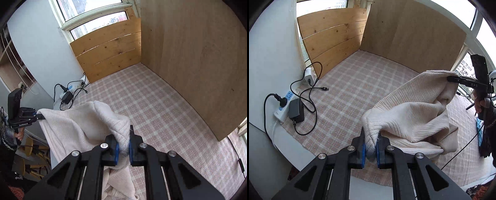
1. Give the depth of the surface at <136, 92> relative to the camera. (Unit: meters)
0.390
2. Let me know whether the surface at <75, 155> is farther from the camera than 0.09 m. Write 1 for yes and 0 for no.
0
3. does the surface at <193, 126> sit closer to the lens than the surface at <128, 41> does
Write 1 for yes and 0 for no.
1
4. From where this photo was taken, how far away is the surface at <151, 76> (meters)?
0.430
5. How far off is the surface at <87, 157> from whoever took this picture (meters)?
0.067
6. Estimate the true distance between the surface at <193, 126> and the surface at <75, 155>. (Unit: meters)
0.316
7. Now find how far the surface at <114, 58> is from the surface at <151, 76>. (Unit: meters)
0.231
